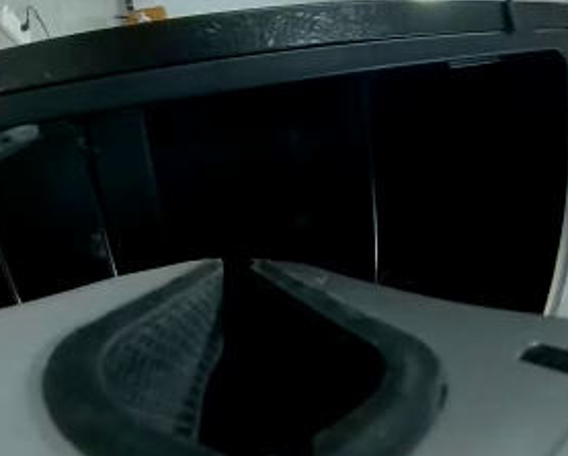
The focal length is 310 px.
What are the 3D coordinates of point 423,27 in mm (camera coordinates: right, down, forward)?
(71, -89, 123)

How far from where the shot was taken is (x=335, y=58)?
0.118 metres

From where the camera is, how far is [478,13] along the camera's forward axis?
0.129 m

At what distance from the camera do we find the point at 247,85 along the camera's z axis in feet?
0.371

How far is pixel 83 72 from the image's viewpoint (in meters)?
0.095

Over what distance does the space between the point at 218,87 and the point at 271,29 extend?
0.107 feet

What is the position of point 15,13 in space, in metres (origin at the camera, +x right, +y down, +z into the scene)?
(-1.044, -0.738, 0.726)

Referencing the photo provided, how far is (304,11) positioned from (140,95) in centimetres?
7.7

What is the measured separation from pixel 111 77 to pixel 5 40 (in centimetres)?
122.5

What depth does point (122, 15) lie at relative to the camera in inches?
89.82

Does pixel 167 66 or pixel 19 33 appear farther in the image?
pixel 19 33

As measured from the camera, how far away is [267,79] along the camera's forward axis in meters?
0.114

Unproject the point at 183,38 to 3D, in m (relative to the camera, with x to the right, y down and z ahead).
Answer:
(-0.038, -0.071, 0.099)

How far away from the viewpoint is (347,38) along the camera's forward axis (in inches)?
4.54

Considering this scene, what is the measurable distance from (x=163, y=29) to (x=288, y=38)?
2.03 inches

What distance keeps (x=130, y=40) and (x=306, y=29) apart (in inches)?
2.89

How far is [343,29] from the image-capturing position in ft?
0.373

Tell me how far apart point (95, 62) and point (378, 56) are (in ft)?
0.401

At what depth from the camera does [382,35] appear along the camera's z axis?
0.391 feet
